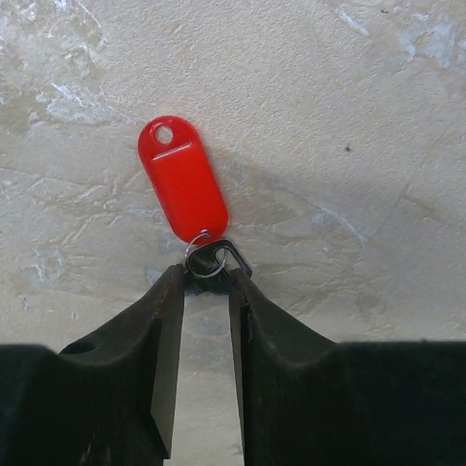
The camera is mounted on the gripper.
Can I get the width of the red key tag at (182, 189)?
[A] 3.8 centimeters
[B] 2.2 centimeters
B

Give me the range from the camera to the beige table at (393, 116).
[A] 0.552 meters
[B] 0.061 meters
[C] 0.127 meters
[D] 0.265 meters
C

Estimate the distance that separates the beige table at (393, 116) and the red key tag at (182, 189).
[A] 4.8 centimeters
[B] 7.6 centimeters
B

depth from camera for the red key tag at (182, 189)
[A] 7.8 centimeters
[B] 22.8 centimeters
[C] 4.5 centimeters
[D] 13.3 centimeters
D

